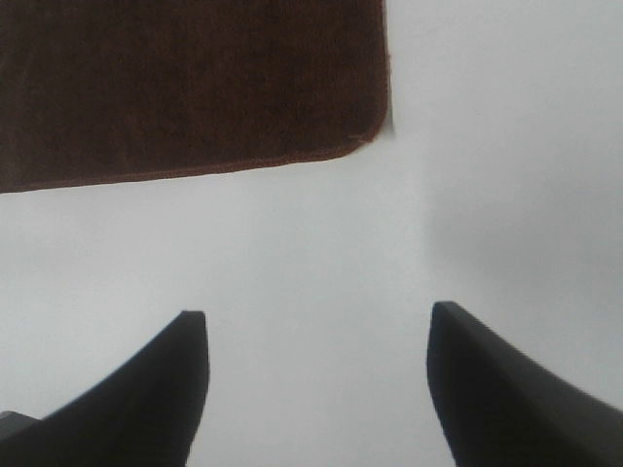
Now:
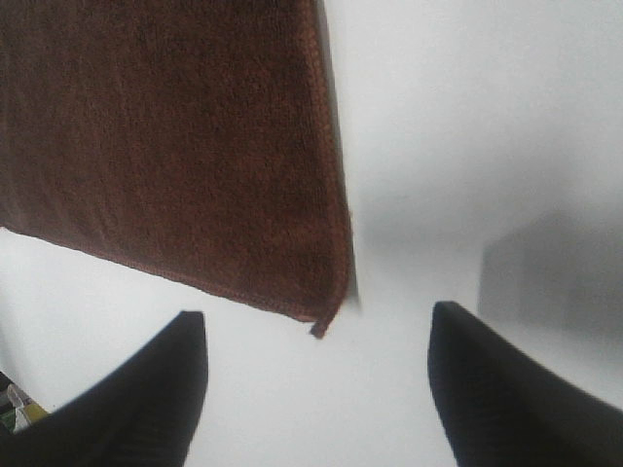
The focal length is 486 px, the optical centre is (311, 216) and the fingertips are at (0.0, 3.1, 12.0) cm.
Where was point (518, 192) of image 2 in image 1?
out of view
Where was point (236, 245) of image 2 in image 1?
[281, 112]
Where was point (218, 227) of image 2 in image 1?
[264, 102]
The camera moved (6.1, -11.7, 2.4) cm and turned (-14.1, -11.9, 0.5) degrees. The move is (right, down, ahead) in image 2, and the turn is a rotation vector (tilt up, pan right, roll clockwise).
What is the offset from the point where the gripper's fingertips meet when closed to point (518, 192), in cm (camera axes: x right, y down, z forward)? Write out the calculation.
Match in image 1: out of view, so can't triangulate
Depth: about 11.9 cm
Right of the camera = (x - centre x) * depth / focal length = (518 - 311) * 11.9 / 486 = 5.1 cm
Down from the camera = (y - centre y) * depth / focal length = (192 - 216) * 11.9 / 486 = -0.6 cm
From the fingertips = (right, down, depth) - fingertips = (5.1, -0.6, 11.9) - (0.0, 3.1, 12.0) = (5.1, -3.7, -0.1) cm
Between the fingers? no
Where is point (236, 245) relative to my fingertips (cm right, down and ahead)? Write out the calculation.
Match in image 1: (281, 112)
Lens distortion: small
Corrected for the turn = (281, 112) rotated by (14.1, 11.9, -0.5) degrees = (383, -25)
Shift in y = -25 - 245 = -270 px
Pixels from centre = -25 - 216 = -241 px
Depth = (focal length * move down - pixels from centre * move ahead) / shift = (486 * (-11.7) - (-241) * 2.4) / (-270) = (-5686.2 - (-578.4)) / (-270) = -5107.8 / (-270) = 18.9 cm
Right of the camera = (x - centre x) * depth / focal length = (236 - 311) * 18.9 / 486 = -2.9 cm
Down from the camera = (y - centre y) * depth / focal length = (245 - 216) * 18.9 / 486 = 1.1 cm
From the fingertips = (right, down, depth) - fingertips = (-2.9, 1.1, 18.9) - (0.0, 3.1, 12.0) = (-2.9, -2.0, 6.9) cm
Between the fingers? no
